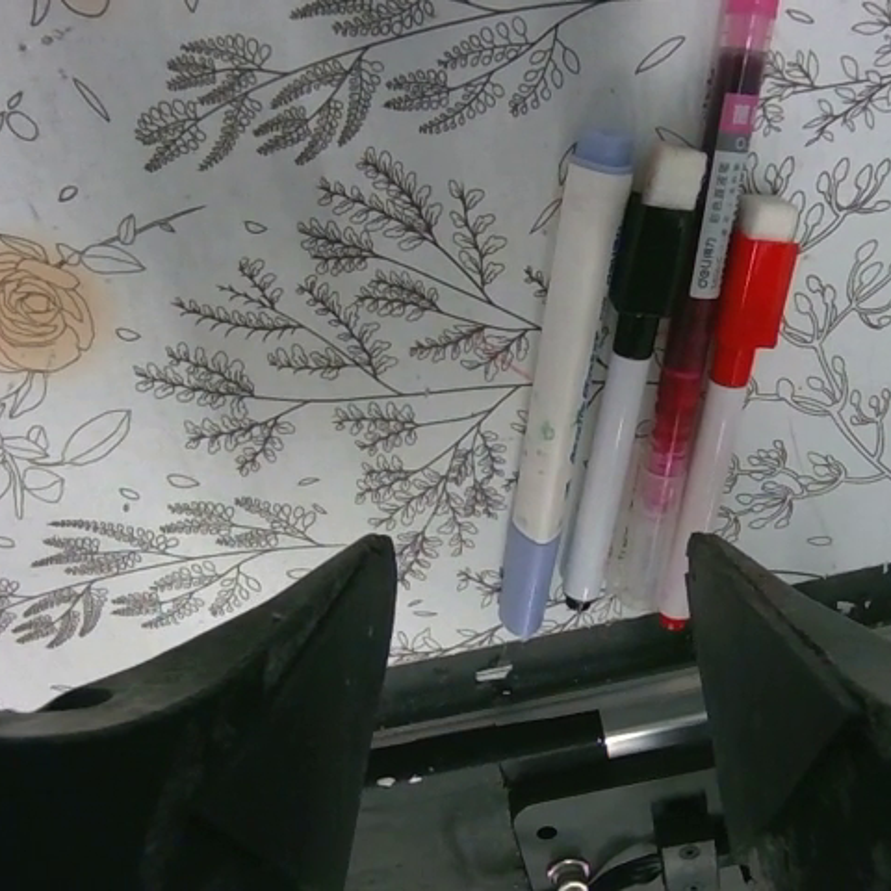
Q1. Pushing the lilac-capped marker at x=557, y=437 over toward the red marker at x=728, y=390: left or right, camera view?
A1. right

Q2. Once the picture is rotated 180 degrees, which would have the smaller top-origin y pixel value, the pink pen at x=700, y=279 or the lilac-capped marker at x=557, y=437?
A2. the lilac-capped marker

Q3. In the camera view, does sliding the lilac-capped marker at x=557, y=437 toward the red marker at x=728, y=390 mean moving it left or right?
A3. right

